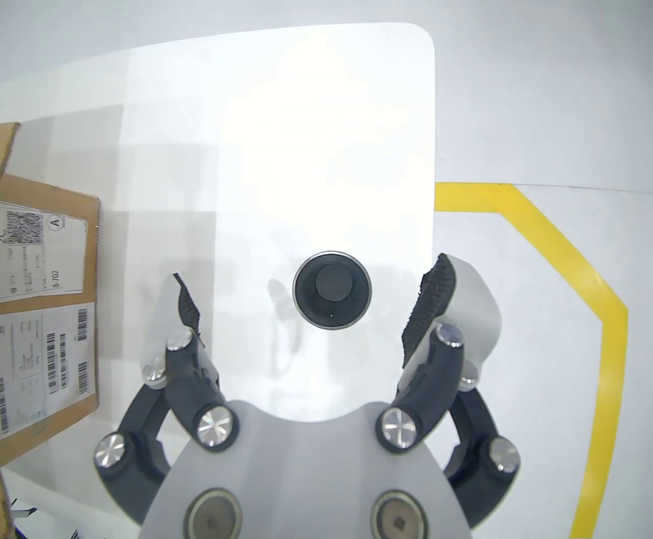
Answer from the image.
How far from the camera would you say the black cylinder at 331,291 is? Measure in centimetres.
16.0
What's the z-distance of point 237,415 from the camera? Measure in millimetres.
61
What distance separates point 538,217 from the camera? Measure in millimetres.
735
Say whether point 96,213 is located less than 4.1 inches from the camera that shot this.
No
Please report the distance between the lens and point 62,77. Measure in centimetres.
26.8
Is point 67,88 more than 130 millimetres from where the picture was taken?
Yes
